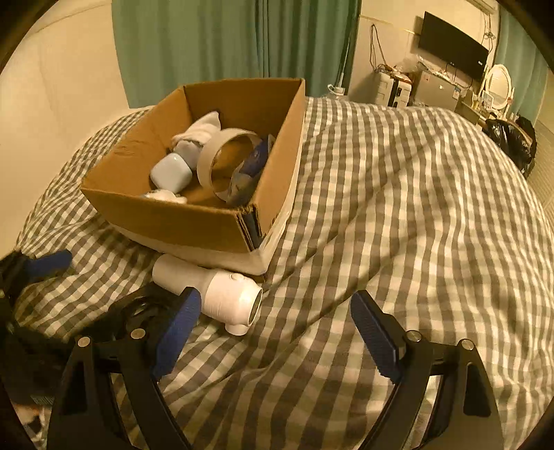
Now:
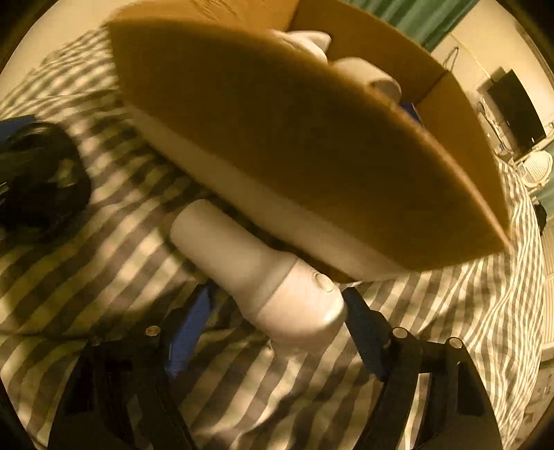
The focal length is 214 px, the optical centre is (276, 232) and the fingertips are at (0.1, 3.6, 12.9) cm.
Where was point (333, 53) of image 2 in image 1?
[225, 122]
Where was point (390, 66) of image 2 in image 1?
[265, 107]
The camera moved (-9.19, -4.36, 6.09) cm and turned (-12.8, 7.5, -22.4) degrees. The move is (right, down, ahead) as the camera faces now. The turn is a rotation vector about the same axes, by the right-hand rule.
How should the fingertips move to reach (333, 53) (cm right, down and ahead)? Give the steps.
Match in image 1: (225, 122)
Lens distortion: too large to triangulate
Depth by eye ≈ 17.0 cm
Right of the camera ≈ 6.5 cm
Down from the camera ≈ -20.0 cm
Offset = (right, down, depth) − fingertips = (6.5, -20.0, 17.0) − (0.1, 3.6, 12.9) = (6.4, -23.6, 4.1) cm
Between the fingers? no
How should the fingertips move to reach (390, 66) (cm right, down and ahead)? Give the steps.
Match in image 1: (265, 107)
Lens distortion: too large to triangulate
Depth by eye ≈ 14.8 cm
Right of the camera ≈ 11.9 cm
Down from the camera ≈ -17.3 cm
Offset = (right, down, depth) − fingertips = (11.9, -17.3, 14.8) − (0.1, 3.6, 12.9) = (11.8, -20.9, 1.9) cm
Between the fingers? no
